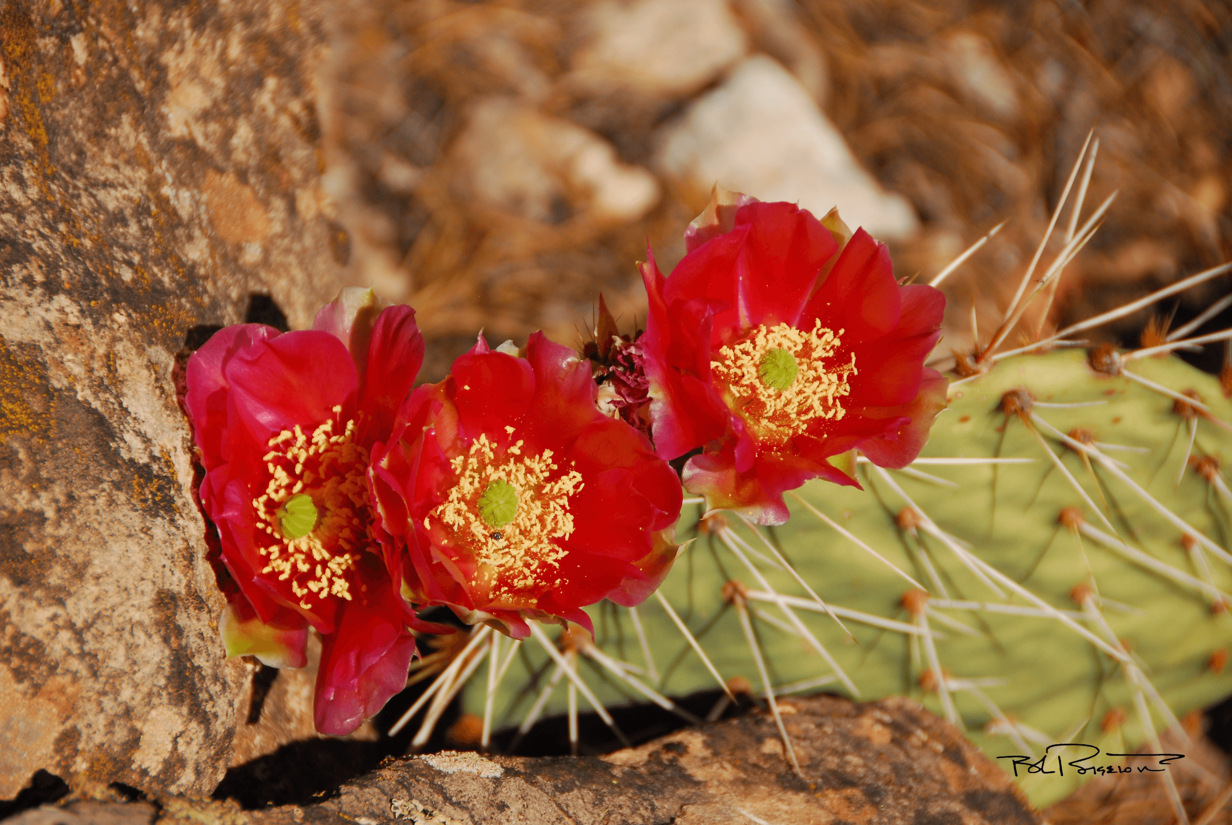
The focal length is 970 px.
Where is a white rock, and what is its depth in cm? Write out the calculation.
Location: (776, 152)
Edges: (688, 110), (917, 221)
Apparent size = √((917 - 688)² + (221 - 110)²) = 254 px
Actual size ≈ 6.0 cm
Distance = focal length × actual size / apparent size = 970 × 6.0 / 254 = 22.9 cm
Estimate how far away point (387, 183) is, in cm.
22.6
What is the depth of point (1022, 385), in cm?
12.1
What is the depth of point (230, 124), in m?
0.12
